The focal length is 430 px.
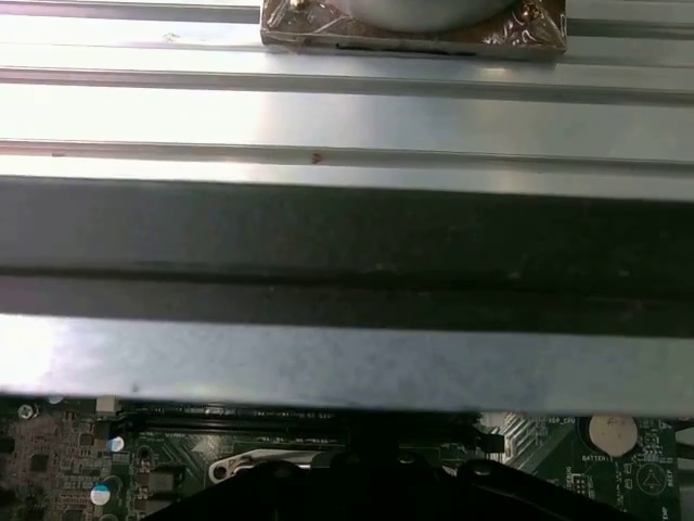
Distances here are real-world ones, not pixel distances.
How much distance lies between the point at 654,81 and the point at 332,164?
0.179 m

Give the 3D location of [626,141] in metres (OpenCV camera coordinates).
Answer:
(0.149, -0.065, 0.224)

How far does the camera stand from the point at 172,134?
22.1 cm

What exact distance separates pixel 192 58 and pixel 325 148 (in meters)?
0.086

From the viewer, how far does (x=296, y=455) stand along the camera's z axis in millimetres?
176

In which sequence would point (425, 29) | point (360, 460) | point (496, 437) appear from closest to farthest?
point (360, 460), point (496, 437), point (425, 29)

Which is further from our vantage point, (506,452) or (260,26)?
(260,26)

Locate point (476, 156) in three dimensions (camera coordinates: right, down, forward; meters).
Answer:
(0.068, -0.056, 0.222)

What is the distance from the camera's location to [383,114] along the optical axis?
0.224 m

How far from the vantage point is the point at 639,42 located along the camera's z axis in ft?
0.761

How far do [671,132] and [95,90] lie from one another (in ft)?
0.999

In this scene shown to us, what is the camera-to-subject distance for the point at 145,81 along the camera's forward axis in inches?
8.82

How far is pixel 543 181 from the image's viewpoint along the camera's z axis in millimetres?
221

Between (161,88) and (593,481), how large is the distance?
0.274 m

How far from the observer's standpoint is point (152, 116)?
8.73 inches

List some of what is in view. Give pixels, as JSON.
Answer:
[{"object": "case walls", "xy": [348, 250]}]

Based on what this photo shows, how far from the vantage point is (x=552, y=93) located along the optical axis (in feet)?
0.745

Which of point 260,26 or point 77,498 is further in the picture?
point 260,26
